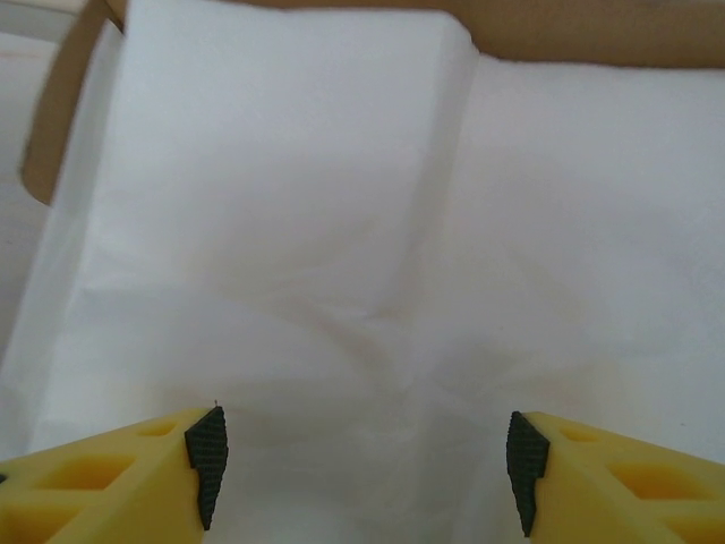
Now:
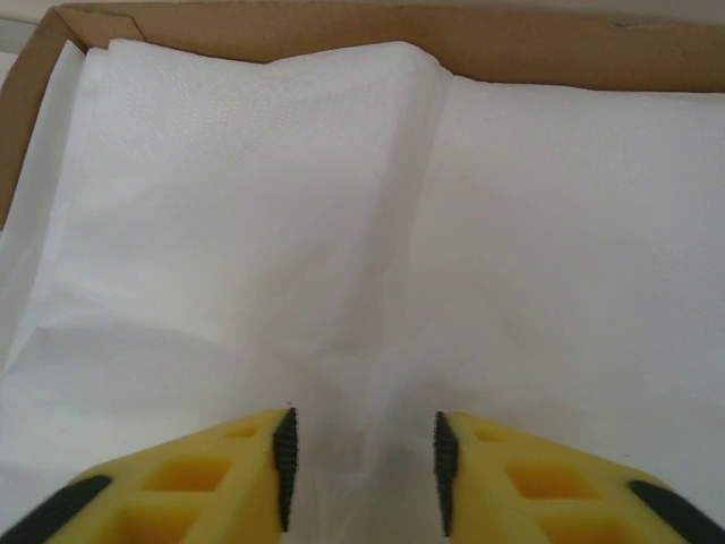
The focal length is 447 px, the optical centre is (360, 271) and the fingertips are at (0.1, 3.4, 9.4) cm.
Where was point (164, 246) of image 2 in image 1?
[202, 212]
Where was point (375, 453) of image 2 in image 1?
[419, 413]
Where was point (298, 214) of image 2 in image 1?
[339, 183]
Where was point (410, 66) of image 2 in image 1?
[451, 40]
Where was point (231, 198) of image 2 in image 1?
[269, 164]
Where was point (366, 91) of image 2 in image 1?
[406, 62]
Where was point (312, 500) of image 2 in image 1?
[353, 459]
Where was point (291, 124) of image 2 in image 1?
[330, 89]
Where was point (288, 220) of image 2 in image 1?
[328, 188]
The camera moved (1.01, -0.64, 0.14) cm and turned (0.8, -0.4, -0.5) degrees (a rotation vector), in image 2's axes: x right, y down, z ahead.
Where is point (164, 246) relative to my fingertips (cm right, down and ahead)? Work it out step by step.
In image 1: (202, 212)
Lens distortion: small
Corrected for the turn = (202, 212) rotated by (-0.8, 0.4, 0.5) degrees = (206, 217)
Shift in x = 206 - 164 = 42 px
Pixels from centre = 206 - 360 = -154 px
Depth = (focal length * move right - pixels from centre * move ahead) / shift = (447 * 1.01 - (-154) * 0.14) / 42 = (451.47 - (-21.56)) / 42 = 473.03 / 42 = 11.3 cm
Right of the camera = (x - centre x) * depth / focal length = (164 - 360) * 11.3 / 447 = -5.0 cm
Down from the camera = (y - centre y) * depth / focal length = (246 - 271) * 11.3 / 447 = -0.6 cm
From the fingertips = (right, down, depth) - fingertips = (-5.0, -0.6, 11.3) - (0.1, 3.4, 9.4) = (-5.1, -4.0, 1.9) cm
Between the fingers? no
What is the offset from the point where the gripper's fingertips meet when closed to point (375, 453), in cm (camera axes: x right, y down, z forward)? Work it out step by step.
In image 1: (419, 413)
Lens distortion: small
Corrected for the turn = (419, 413) rotated by (-0.8, 0.4, 0.5) degrees = (421, 421)
Shift in x = 421 - 375 = 46 px
Pixels from centre = 421 - 360 = 61 px
Depth = (focal length * move right - pixels from centre * move ahead) / shift = (447 * 1.01 - 61 * 0.14) / 46 = (451.47 - 8.54) / 46 = 442.93 / 46 = 9.6 cm
Right of the camera = (x - centre x) * depth / focal length = (375 - 360) * 9.6 / 447 = 0.3 cm
Down from the camera = (y - centre y) * depth / focal length = (453 - 271) * 9.6 / 447 = 3.9 cm
From the fingertips = (right, down, depth) - fingertips = (0.3, 3.9, 9.6) - (0.1, 3.4, 9.4) = (0.2, 0.5, 0.2) cm
Between the fingers? yes
